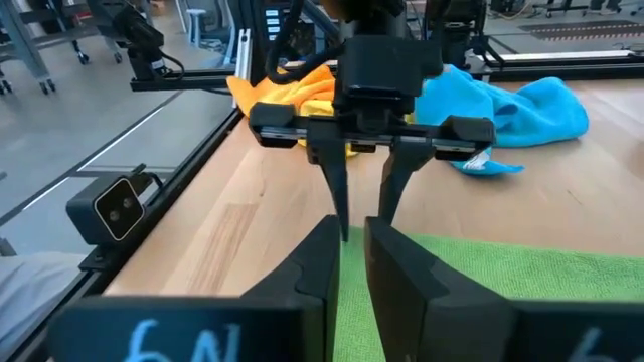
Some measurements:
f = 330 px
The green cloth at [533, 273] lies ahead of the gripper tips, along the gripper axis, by 105 millimetres.
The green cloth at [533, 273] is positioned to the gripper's right.
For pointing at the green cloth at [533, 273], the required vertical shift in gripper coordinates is down.
